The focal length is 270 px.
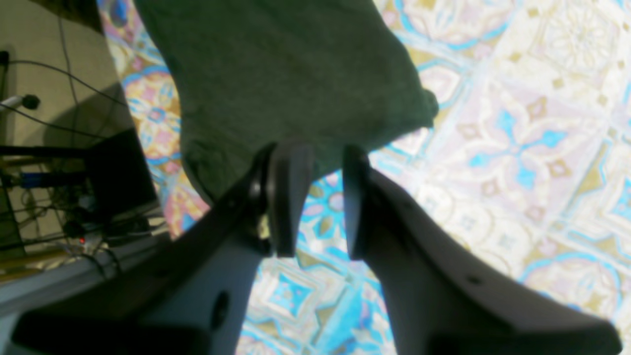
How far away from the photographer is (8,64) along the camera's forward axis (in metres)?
1.131

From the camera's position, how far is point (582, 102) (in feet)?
0.579

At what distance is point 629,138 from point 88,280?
407 mm

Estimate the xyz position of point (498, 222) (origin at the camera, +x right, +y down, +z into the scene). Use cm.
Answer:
(12.9, 3.2, 19.1)

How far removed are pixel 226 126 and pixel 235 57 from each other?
0.195ft

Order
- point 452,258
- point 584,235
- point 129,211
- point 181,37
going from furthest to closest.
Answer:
point 129,211, point 181,37, point 584,235, point 452,258

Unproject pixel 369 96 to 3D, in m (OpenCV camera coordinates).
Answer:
(0.037, -0.056, 0.187)

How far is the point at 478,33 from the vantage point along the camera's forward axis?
184 mm

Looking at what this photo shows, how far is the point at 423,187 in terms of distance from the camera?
0.199m

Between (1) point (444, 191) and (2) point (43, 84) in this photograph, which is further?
(2) point (43, 84)

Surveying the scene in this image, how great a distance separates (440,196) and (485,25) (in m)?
0.122

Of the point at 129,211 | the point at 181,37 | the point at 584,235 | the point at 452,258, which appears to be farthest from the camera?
the point at 129,211

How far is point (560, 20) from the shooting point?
175mm

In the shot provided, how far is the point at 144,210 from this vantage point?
3.337ft

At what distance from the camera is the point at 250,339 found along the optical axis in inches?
9.05

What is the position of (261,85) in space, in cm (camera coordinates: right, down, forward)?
(-4.1, -6.9, 20.1)

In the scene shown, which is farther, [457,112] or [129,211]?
[129,211]

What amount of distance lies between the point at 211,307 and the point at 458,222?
0.601 ft

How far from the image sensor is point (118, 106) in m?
1.052

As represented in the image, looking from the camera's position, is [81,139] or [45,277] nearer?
[45,277]

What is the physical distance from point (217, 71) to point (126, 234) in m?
1.094

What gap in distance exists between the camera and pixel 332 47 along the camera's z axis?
0.628 feet

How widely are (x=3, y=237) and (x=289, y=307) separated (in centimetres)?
129.6
